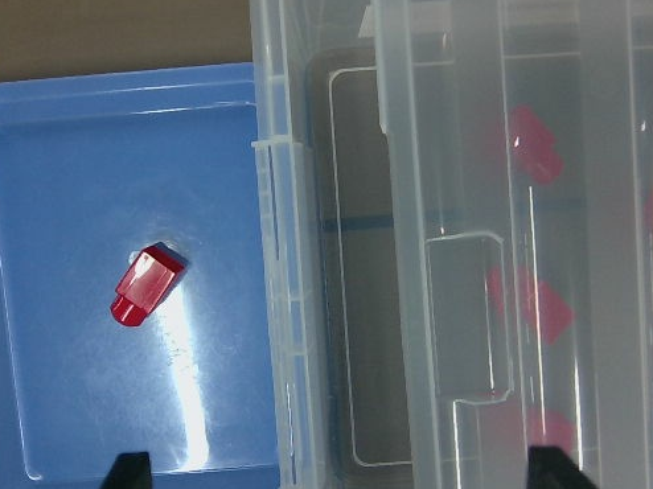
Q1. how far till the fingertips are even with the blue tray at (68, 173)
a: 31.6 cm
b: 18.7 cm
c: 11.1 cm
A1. a

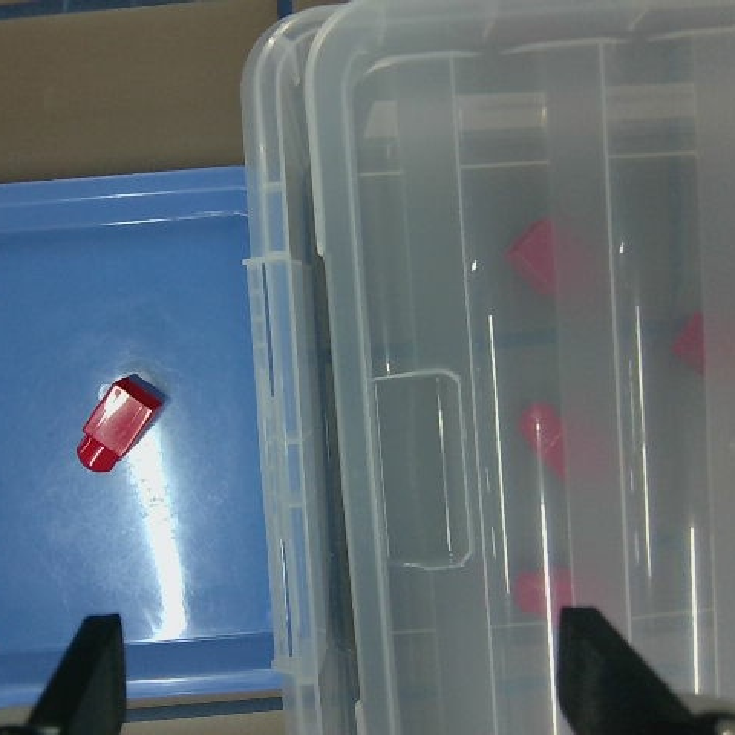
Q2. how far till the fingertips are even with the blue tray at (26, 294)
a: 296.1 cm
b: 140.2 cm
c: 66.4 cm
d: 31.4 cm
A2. d

